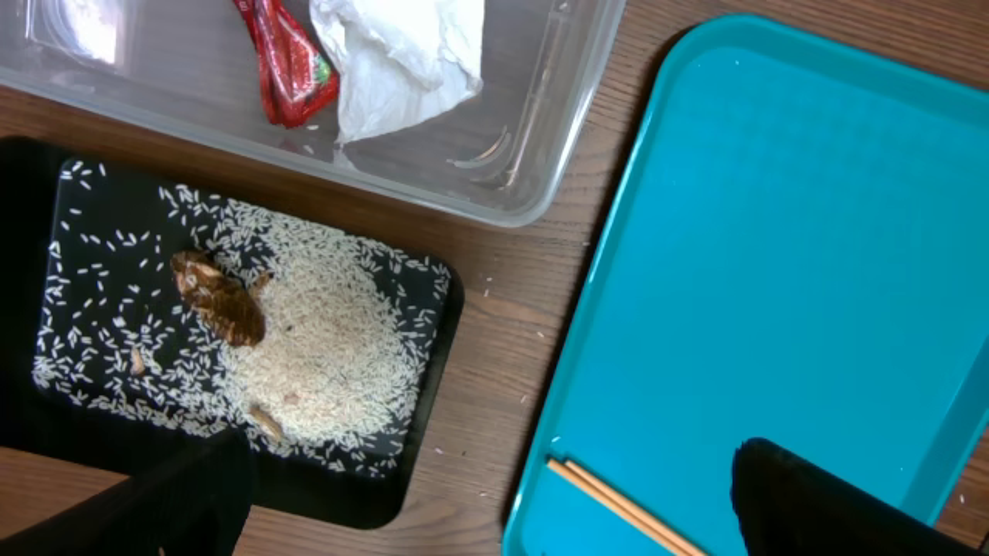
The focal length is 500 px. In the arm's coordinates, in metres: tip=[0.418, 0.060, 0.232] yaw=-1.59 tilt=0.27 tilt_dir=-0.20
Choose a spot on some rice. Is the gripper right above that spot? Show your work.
Rice: pixel (326, 340)
Where the gripper would land: (476, 262)
Error right in the image ≈ -0.099 m
Error up in the image ≈ -0.051 m
Image right, in the arm's axes = (cos(yaw), sin(yaw)) = (cos(-1.59), sin(-1.59)) = (-0.019, -1.000)
Image up, in the arm's axes = (-sin(yaw), cos(yaw)) = (1.000, -0.019)
Move = error right * image right + error up * image up = -0.099 * (-0.019, -1.000) + (-0.051) * (1.000, -0.019) = (-0.049, 0.100) m
Target = tip + move = (0.418, 0.060) + (-0.049, 0.100) = (0.369, 0.160) m
Length of the move = sqrt((-0.049)^2 + 0.100^2) = 0.111 m
Lined up (within 0.02 m)? 0.111 >= 0.02, so no
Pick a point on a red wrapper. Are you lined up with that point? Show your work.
Red wrapper: pixel (286, 70)
Where the gripper would land: (476, 262)
Error right in the image ≈ -0.104 m
Error up in the image ≈ 0.112 m
Image right, in the arm's axes = (cos(yaw), sin(yaw)) = (cos(-1.59), sin(-1.59)) = (-0.019, -1.000)
Image up, in the arm's axes = (-sin(yaw), cos(yaw)) = (1.000, -0.019)
Move = error right * image right + error up * image up = -0.104 * (-0.019, -1.000) + 0.112 * (1.000, -0.019) = (0.114, 0.102) m
Target = tip + move = (0.418, 0.060) + (0.114, 0.102) = (0.532, 0.162) m
Length of the move = sqrt(0.114^2 + 0.102^2) = 0.153 m
Lined up (within 0.02 m)? 0.153 >= 0.02, so no
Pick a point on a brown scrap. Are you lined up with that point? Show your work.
Brown scrap: pixel (218, 298)
Where the gripper would land: (476, 262)
Error right in the image ≈ -0.158 m
Error up in the image ≈ -0.019 m
Image right, in the arm's axes = (cos(yaw), sin(yaw)) = (cos(-1.59), sin(-1.59)) = (-0.019, -1.000)
Image up, in the arm's axes = (-sin(yaw), cos(yaw)) = (1.000, -0.019)
Move = error right * image right + error up * image up = -0.158 * (-0.019, -1.000) + (-0.019) * (1.000, -0.019) = (-0.016, 0.158) m
Target = tip + move = (0.418, 0.060) + (-0.016, 0.158) = (0.402, 0.218) m
Length of the move = sqrt((-0.016)^2 + 0.158^2) = 0.159 m
Lined up (within 0.02 m)? 0.159 >= 0.02, so no
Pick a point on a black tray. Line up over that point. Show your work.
Black tray: pixel (31, 203)
Where the gripper would land: (476, 262)
Error right in the image ≈ -0.273 m
Error up in the image ≈ 0.038 m
Image right, in the arm's axes = (cos(yaw), sin(yaw)) = (cos(-1.59), sin(-1.59)) = (-0.019, -1.000)
Image up, in the arm's axes = (-sin(yaw), cos(yaw)) = (1.000, -0.019)
Move = error right * image right + error up * image up = -0.273 * (-0.019, -1.000) + 0.038 * (1.000, -0.019) = (0.043, 0.272) m
Target = tip + move = (0.418, 0.060) + (0.043, 0.272) = (0.461, 0.332) m
Length of the move = sqrt(0.043^2 + 0.272^2) = 0.275 m
Already lined up (within 0.02 m)? 0.275 >= 0.02, so no
